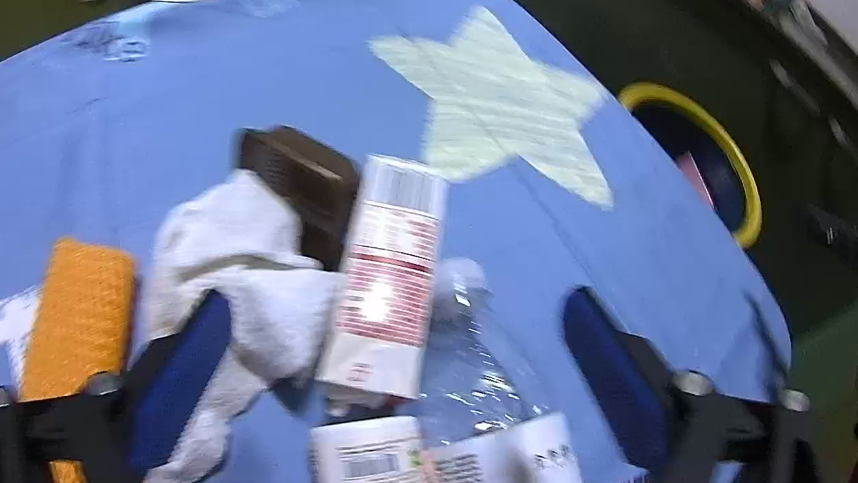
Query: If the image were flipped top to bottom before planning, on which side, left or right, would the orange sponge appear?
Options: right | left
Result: left
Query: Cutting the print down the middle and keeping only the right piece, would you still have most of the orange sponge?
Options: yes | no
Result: no
